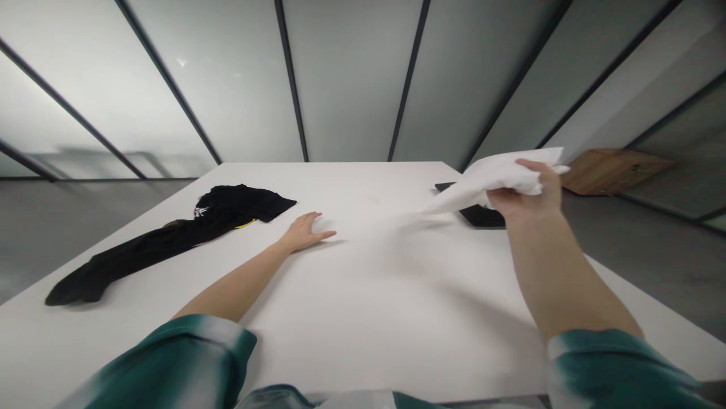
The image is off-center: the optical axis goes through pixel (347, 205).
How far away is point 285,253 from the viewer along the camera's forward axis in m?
0.399

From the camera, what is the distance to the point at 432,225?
518mm

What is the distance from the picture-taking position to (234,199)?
601 mm

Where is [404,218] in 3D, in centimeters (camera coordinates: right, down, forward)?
(18.2, 5.5, 56.4)

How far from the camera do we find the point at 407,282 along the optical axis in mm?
360

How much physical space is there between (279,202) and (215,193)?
0.803 ft

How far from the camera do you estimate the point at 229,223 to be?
1.662ft

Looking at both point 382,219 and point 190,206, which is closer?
point 382,219

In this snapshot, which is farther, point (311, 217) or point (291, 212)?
point (291, 212)

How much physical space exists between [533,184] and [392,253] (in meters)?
0.301

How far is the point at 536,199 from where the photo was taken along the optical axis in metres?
0.248

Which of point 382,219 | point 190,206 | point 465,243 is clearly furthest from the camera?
point 190,206

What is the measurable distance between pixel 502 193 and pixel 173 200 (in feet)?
3.206

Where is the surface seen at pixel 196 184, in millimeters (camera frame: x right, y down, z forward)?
(-617, -114, 720)

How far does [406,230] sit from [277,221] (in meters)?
0.387

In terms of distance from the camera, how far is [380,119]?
1797 millimetres

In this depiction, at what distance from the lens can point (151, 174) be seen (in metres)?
2.345

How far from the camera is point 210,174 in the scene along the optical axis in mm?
783

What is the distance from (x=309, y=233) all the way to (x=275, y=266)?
115 mm

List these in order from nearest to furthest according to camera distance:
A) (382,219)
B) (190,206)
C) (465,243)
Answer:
(465,243) < (382,219) < (190,206)

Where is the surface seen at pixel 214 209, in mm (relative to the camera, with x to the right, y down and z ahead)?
(-410, 17, 543)

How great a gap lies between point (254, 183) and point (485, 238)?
81.8 centimetres

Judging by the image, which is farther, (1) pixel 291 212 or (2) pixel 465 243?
(1) pixel 291 212
